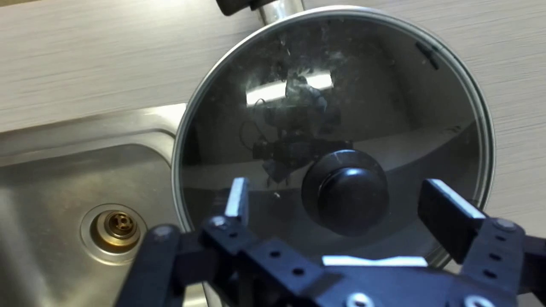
Cropping away the lower part of the picture bit by bit, which of the lid or the black knob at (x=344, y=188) is the last to remain?
Answer: the lid
If y grows downward from the top of the photo, does the black knob have a smaller y than the lid?
Answer: no
